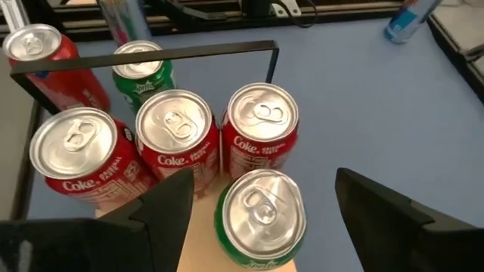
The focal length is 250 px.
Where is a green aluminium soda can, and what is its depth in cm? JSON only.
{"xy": [259, 220], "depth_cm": 14.9}
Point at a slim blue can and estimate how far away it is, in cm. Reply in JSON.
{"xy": [416, 10], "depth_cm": 43.3}
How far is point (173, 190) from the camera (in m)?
0.079
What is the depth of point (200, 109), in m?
0.188
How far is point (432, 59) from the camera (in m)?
0.480
